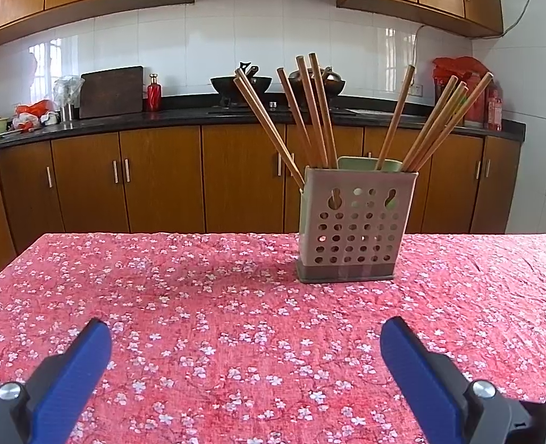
When you look at this picture and think about how far things are from the camera, which would you say is nearer, pixel [299, 19] or pixel [495, 335]? Reply in plain English.
Pixel [495, 335], I think.

Work out how far pixel [222, 320] is from the camera's viewpoint. Report lengths in m. Reply in plain English.
0.31 metres from the camera.

Tell me: pixel [171, 14] or pixel [136, 256], which is nearer the camera? Reply in plain English.
Pixel [136, 256] is nearer the lens.

Camera distance of pixel [181, 20] (m)? Reply in plain English.
Pixel [181, 20] sits about 1.59 metres away.

